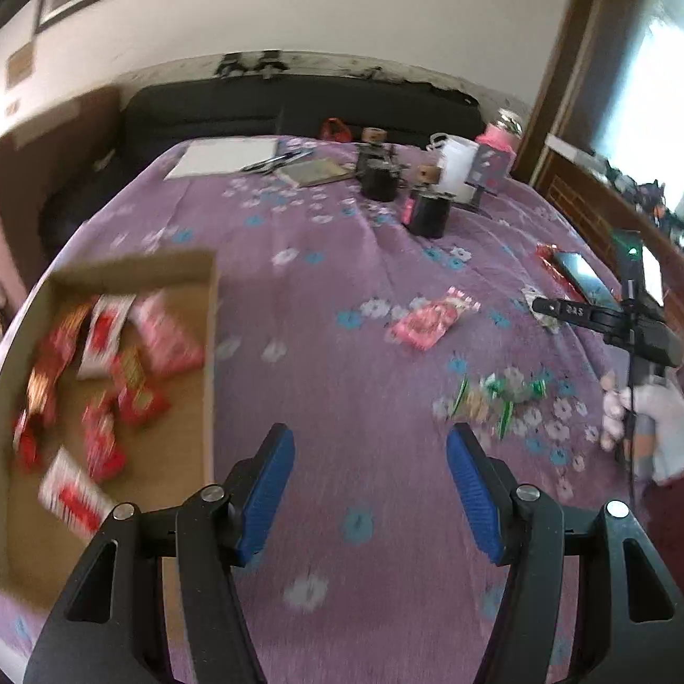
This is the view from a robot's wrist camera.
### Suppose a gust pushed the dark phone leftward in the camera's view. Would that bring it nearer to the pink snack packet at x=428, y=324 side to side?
Yes.

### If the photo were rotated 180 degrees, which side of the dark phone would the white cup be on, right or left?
Right.

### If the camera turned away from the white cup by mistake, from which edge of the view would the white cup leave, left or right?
Right.

